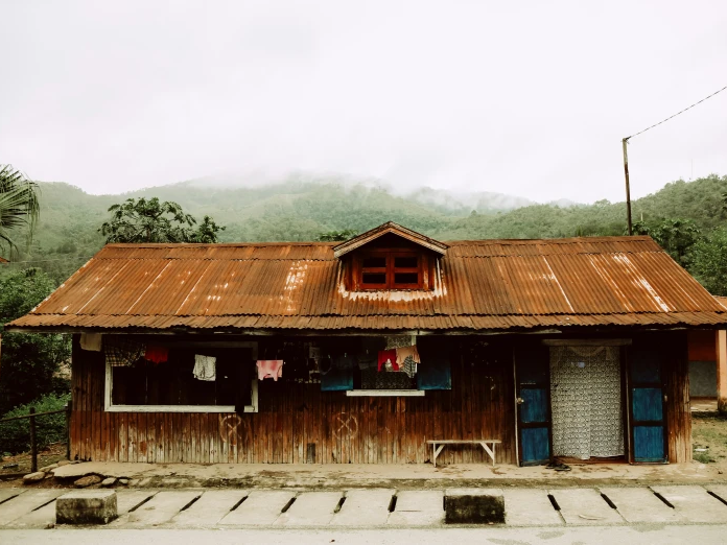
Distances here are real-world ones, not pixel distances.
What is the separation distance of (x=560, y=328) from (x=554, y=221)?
2041 inches

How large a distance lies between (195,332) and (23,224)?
4033 millimetres

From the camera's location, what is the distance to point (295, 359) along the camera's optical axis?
1185 cm

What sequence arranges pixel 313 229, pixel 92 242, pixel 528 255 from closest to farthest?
pixel 528 255 → pixel 92 242 → pixel 313 229

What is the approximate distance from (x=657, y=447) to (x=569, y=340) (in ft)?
8.91

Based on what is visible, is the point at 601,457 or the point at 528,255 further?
the point at 528,255

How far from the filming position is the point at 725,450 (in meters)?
12.8

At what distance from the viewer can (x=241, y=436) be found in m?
11.9

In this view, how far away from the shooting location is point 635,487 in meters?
9.80

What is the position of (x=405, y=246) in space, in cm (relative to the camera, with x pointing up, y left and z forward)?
(56, -94, 1260)

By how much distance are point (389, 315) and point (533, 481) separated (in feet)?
13.4

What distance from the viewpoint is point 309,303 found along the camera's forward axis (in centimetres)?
1209

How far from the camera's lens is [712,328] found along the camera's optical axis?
10526 millimetres

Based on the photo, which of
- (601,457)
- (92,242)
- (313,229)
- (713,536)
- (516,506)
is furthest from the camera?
(313,229)

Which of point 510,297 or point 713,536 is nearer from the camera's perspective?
point 713,536

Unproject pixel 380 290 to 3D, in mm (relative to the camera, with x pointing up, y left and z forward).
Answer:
(-402, -382, 12494)

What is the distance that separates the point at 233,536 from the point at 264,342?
446 cm

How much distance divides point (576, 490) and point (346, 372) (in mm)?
4771

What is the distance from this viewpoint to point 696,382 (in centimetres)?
1930

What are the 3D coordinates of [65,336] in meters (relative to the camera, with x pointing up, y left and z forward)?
(-2.61, 12.08, 23.44)

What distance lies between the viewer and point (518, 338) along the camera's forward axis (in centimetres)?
1139

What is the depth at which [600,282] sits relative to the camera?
12.3 metres

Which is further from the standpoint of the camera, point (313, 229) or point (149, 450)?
point (313, 229)
